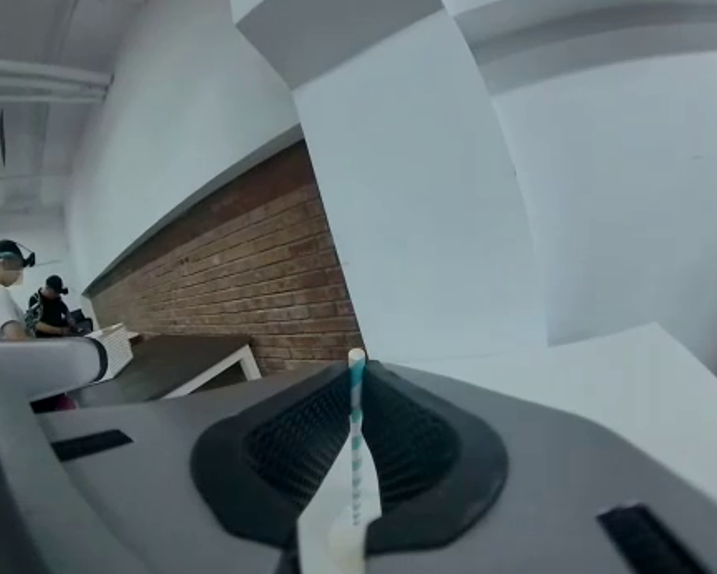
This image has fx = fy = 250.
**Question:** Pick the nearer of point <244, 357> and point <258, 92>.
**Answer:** point <258, 92>

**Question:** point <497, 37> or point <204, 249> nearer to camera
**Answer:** point <497, 37>

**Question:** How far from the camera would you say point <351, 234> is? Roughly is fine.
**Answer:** 542mm

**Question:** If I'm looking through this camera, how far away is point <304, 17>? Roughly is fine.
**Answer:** 318mm

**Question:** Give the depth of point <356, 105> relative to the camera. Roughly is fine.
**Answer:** 435mm

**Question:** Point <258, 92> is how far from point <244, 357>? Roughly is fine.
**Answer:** 1050mm

